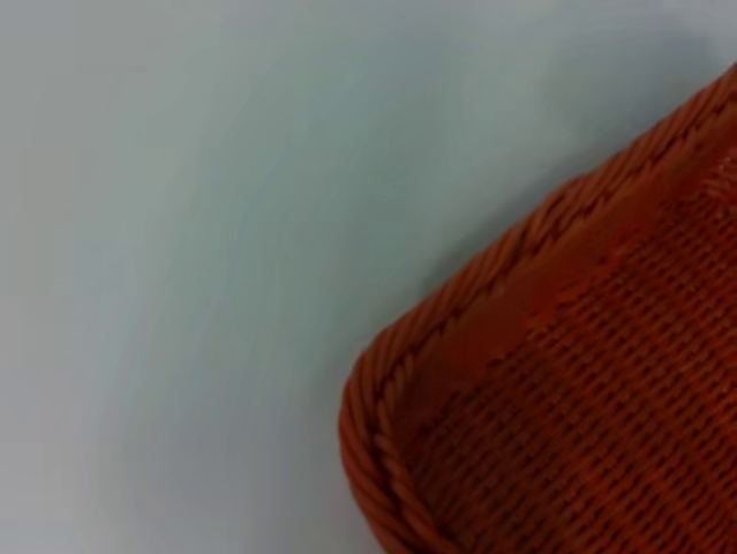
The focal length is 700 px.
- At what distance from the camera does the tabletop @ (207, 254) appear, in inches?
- about 11.2 inches
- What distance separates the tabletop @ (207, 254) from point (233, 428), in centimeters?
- about 7.0 centimeters
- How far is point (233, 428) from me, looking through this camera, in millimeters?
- about 266 millimeters
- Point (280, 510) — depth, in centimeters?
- about 26.3 centimeters
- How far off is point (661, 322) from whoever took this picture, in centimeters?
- about 33.3 centimeters
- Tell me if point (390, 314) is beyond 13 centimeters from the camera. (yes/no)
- yes
